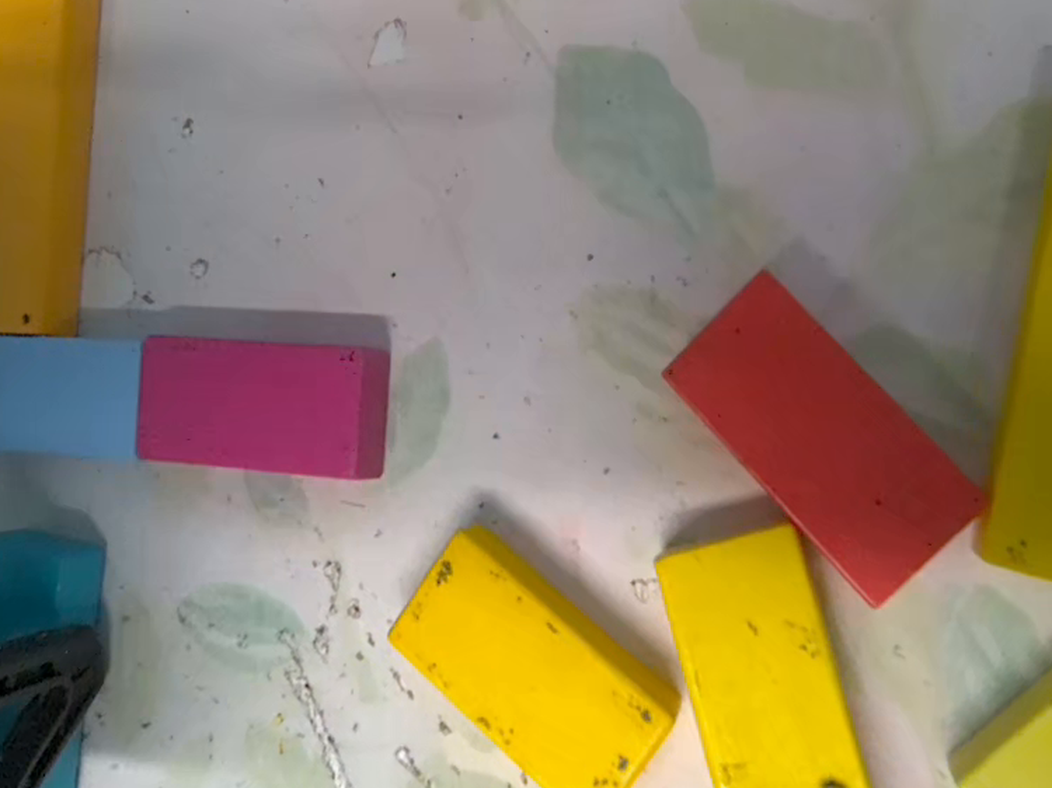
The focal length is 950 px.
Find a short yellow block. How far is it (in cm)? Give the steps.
Pixel: (526, 669)
Opposite edges: (424, 584), (642, 769)
Size in the image = √((642 - 424)² + (769 - 584)²) = 286 px
Real size ≈ 5.8 cm
Distance from the camera = focal length × real size / size in the image = 950 × 5.8 / 286 = 19.3 cm
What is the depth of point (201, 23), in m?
0.25
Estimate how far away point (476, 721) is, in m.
0.21
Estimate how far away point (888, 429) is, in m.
0.18
